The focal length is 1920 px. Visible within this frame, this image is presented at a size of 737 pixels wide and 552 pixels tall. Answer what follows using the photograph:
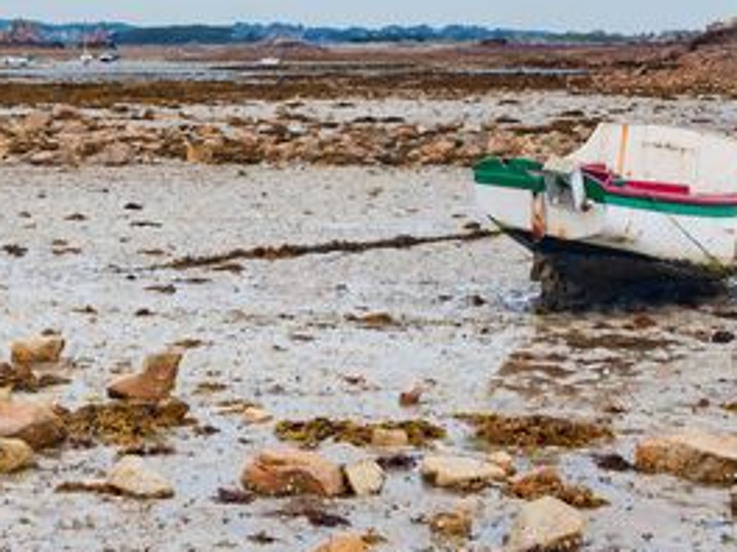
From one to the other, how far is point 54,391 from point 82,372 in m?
0.96

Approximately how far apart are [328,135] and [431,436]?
30338mm

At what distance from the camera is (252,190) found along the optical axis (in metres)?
29.4

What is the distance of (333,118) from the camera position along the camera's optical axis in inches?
1993

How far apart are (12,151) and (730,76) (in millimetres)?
44501

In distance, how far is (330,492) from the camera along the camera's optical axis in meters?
10.4

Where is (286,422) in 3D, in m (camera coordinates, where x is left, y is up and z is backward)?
(0.50, -0.93, -12.54)

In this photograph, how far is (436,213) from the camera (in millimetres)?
26182

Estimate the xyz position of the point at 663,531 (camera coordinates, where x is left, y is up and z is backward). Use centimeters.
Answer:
(-148, -130, -965)

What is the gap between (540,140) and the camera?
40.6 meters

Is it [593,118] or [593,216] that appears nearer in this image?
[593,216]

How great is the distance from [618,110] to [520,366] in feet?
142

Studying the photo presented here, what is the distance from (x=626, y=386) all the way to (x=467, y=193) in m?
14.9

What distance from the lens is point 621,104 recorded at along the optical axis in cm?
6135

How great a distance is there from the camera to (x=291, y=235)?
23.8 metres

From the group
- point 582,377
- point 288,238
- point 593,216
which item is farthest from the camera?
point 288,238

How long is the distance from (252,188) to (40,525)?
20.1m

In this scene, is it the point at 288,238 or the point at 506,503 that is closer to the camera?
the point at 506,503

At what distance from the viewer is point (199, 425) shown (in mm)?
12397

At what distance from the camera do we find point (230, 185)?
99.8ft

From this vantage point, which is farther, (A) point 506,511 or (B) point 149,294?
(B) point 149,294

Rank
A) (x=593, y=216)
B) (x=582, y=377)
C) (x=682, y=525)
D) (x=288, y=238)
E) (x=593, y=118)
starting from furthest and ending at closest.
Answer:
1. (x=593, y=118)
2. (x=288, y=238)
3. (x=593, y=216)
4. (x=582, y=377)
5. (x=682, y=525)

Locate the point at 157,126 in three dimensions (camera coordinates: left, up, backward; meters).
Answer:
(4.76, 3.47, -46.04)
